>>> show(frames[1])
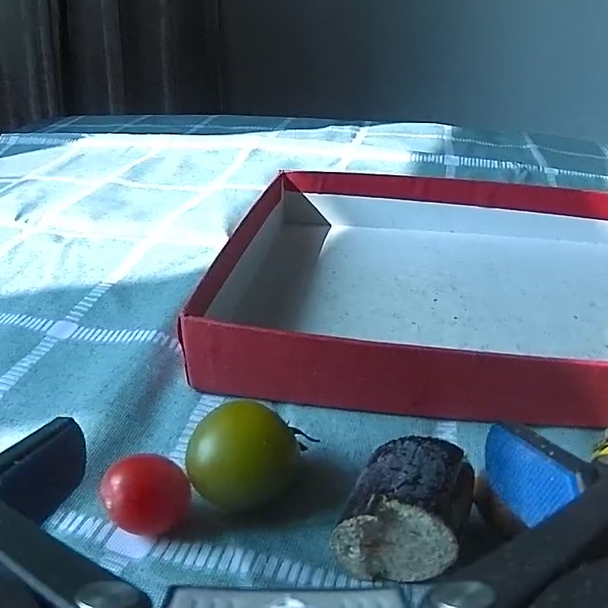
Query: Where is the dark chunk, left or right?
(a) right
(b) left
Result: (a)
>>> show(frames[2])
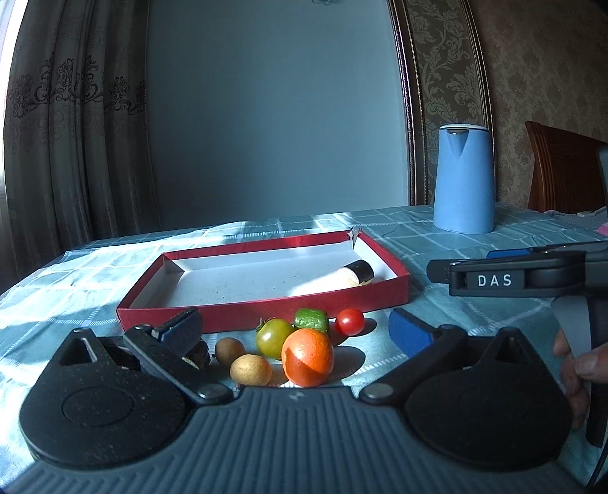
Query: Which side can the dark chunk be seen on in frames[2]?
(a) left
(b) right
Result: (a)
